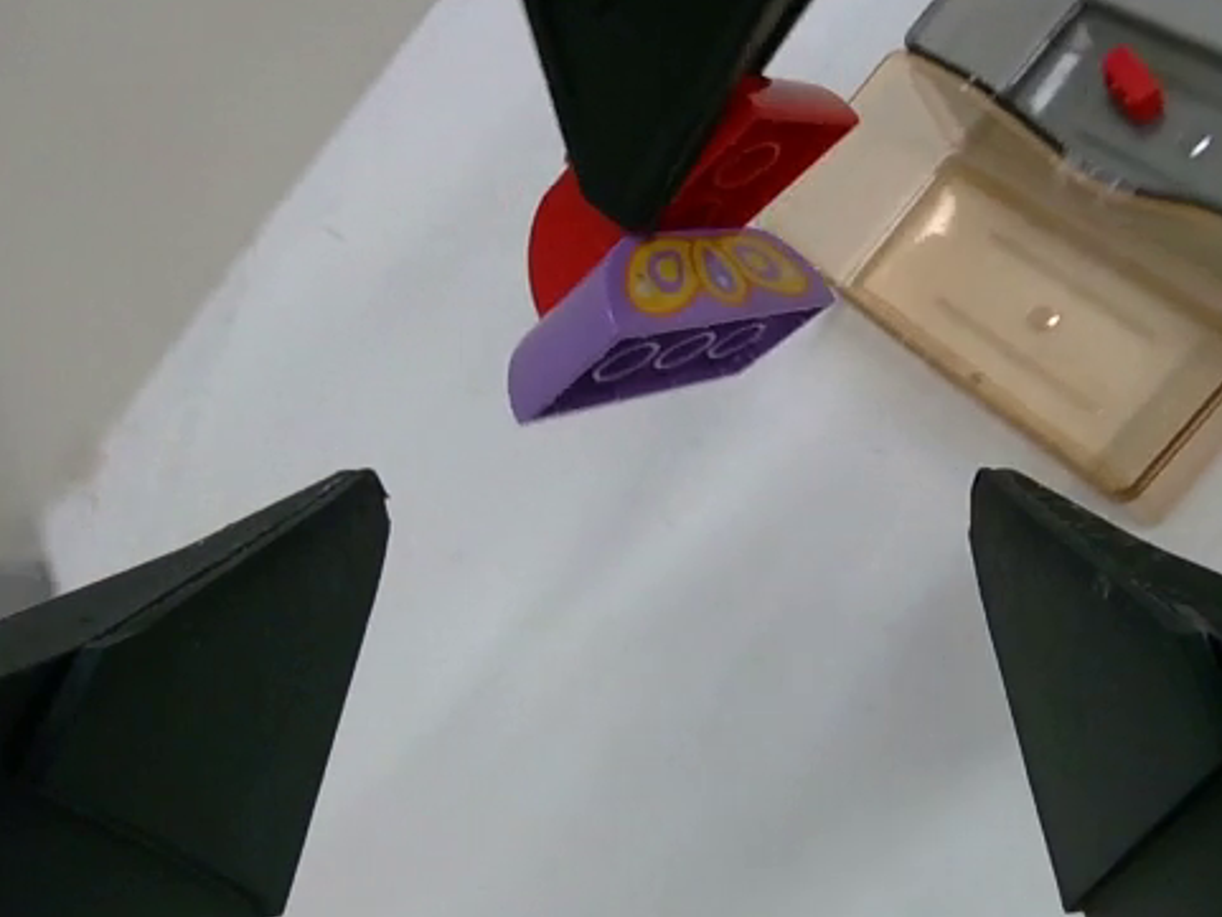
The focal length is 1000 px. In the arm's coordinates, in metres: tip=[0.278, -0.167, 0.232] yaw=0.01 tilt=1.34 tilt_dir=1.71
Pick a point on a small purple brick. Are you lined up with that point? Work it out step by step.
Small purple brick: pixel (677, 311)
Going straight down, the gripper lands at: (1022, 663)
Error right in the picture ≈ 0.000 m
Error up in the picture ≈ 0.031 m
Picture right, in the arm's axes = (cos(yaw), sin(yaw)) = (cos(0.01), sin(0.01)) = (1.000, 0.010)
Picture up, in the arm's axes = (-sin(yaw), cos(yaw)) = (-0.010, 1.000)
Move = error right × picture right + error up × picture up = 0.000 × (1.000, 0.010) + 0.031 × (-0.010, 1.000) = (0.000, 0.031) m
New position = tip + move = (0.278, -0.167) + (0.000, 0.031) = (0.278, -0.136) m
Distance to move = √(0.000² + 0.031²) = 0.031 m
Lined up (within 0.02 m)? 0.031 ≥ 0.02, so no
